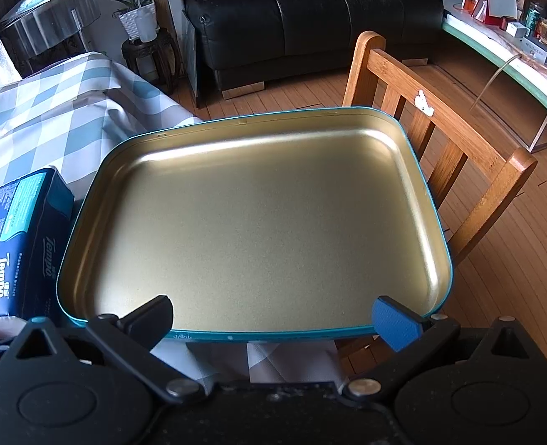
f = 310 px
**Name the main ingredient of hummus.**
Chickpeas

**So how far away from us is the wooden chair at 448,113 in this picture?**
approx. 8.9in

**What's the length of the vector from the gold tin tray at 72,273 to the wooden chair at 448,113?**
approx. 13.8in

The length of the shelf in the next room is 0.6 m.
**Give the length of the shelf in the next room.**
The shelf in the next room is 0.6 m long.

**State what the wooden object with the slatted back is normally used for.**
Sitting on

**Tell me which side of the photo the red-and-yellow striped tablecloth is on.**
The tablecloth is on the left, but it is blue and white checked, not red-and-yellow striped.

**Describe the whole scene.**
A large, empty gold-coloured tray with a blue rim sits at the edge of a table with a checked cloth, above a pair of black gripper fingers. A blue packet is on the left and a wooden chair is on the right. Behind them are a wood-look floor, a black sofa and some household clutter.

